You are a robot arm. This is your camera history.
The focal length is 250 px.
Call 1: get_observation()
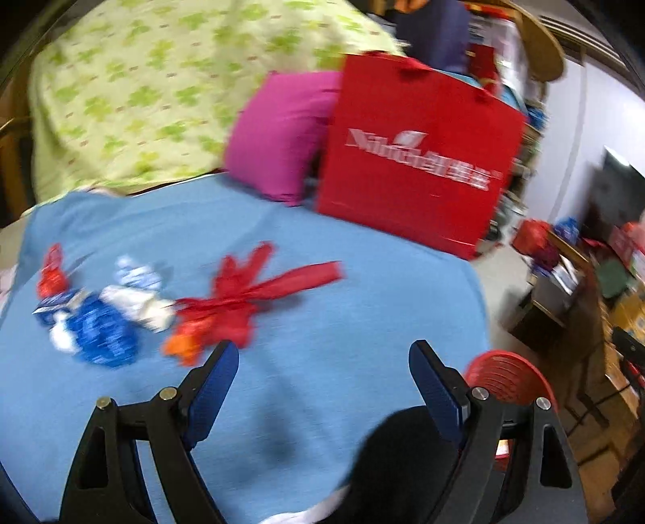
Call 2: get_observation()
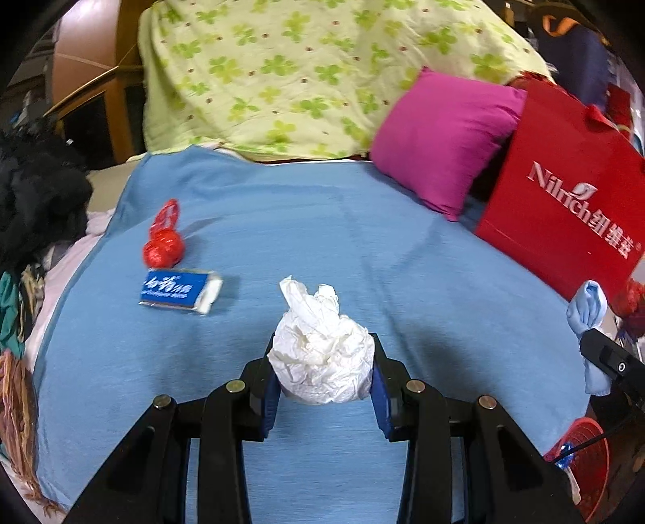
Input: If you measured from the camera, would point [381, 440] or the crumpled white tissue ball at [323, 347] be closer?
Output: The crumpled white tissue ball at [323, 347].
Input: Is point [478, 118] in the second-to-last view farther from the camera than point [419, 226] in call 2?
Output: No.
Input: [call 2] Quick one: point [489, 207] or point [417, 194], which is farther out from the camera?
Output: Point [417, 194].
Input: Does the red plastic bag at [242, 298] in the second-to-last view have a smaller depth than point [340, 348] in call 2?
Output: No.
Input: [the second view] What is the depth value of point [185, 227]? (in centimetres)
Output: Around 38.3 centimetres.
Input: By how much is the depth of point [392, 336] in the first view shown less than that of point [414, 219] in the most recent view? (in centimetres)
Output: 13.3 centimetres.
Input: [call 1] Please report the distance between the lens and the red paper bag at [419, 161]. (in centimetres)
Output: Around 34.6 centimetres.
